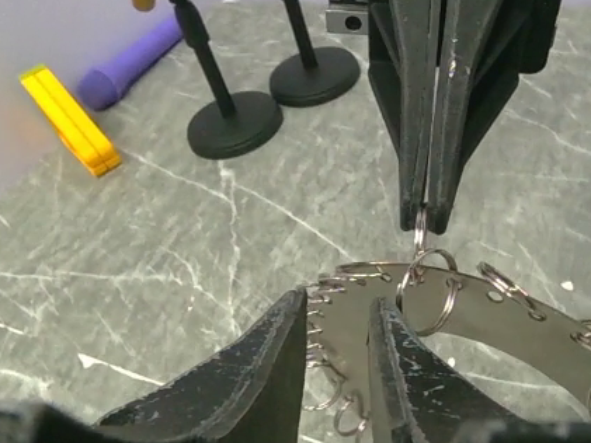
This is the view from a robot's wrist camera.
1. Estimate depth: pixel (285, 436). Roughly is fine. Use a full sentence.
In camera coordinates, pixel (285, 436) has a depth of 11 cm.
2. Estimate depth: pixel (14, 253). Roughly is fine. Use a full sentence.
In camera coordinates, pixel (14, 253) has a depth of 65 cm.
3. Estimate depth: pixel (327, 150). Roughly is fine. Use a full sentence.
In camera coordinates, pixel (327, 150) has a depth of 63 cm.
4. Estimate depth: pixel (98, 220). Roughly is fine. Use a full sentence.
In camera coordinates, pixel (98, 220) has a depth of 65 cm.
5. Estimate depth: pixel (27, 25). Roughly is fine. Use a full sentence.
In camera coordinates, pixel (27, 25) has a depth of 74 cm.
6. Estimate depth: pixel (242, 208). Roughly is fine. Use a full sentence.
In camera coordinates, pixel (242, 208) has a depth of 60 cm.
